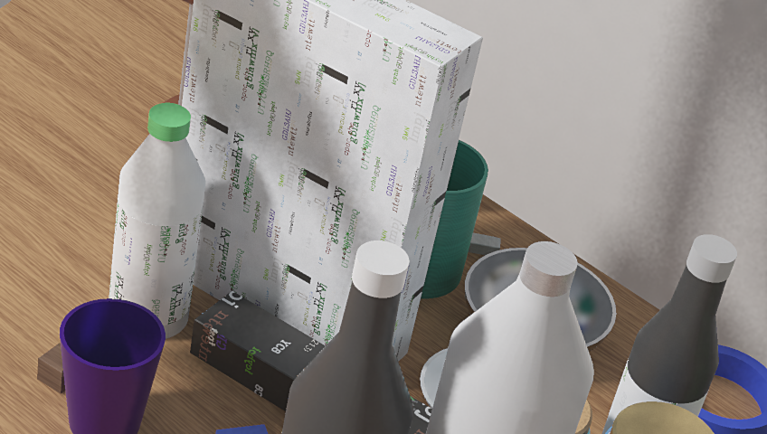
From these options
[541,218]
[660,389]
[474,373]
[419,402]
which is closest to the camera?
[474,373]

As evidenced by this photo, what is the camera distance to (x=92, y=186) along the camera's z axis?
4.682ft

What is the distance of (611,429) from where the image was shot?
1.085 m

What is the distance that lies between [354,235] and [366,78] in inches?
5.23

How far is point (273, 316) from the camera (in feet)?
4.206

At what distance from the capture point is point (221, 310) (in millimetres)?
1277

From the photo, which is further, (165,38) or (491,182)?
(491,182)

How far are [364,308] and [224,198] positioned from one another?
1.188 ft

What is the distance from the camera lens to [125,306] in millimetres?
1189

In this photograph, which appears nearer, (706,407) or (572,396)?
(572,396)

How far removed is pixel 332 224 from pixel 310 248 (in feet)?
0.113

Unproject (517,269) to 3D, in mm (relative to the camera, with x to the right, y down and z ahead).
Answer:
(113, 45, 1403)

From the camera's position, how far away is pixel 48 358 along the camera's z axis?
1224 millimetres

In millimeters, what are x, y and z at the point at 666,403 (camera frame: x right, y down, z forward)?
(188, 124, 1108)

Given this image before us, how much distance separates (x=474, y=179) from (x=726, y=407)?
275 mm

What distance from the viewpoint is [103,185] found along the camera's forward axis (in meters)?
1.431

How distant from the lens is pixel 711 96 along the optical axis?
5.724ft
